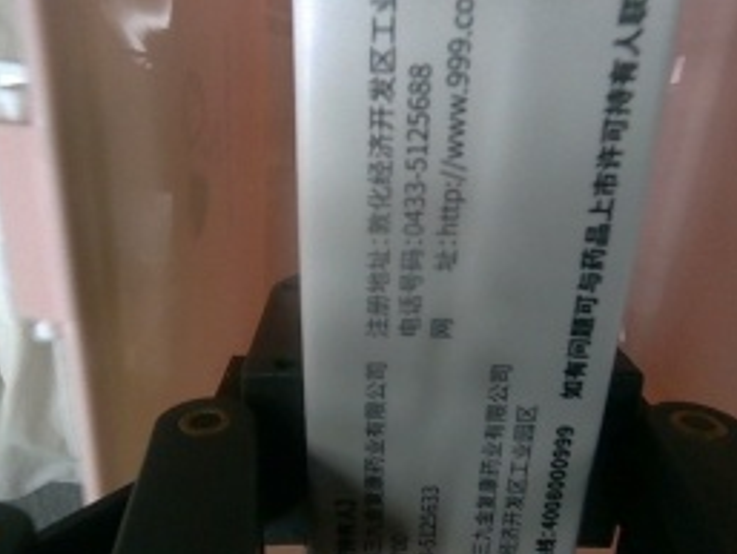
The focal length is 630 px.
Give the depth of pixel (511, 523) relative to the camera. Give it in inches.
I'd estimate 3.0 inches.
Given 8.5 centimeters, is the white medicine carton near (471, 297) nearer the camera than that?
Yes.
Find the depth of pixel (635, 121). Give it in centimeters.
Roughly 5.8 centimeters from the viewpoint.
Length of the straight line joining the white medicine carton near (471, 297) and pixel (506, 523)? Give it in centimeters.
Straight line: 3.1 centimeters.
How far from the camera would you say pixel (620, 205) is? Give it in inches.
Close to 2.4 inches.
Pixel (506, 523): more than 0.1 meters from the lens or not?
No.
